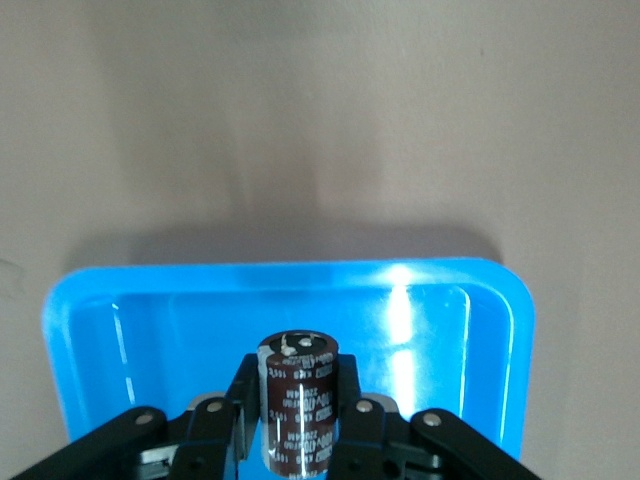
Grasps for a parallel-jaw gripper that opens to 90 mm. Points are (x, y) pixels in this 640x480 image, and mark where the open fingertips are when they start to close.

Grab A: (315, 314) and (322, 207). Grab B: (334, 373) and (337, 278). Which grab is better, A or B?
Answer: A

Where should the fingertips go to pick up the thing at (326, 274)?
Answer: [[297, 293], [299, 230]]

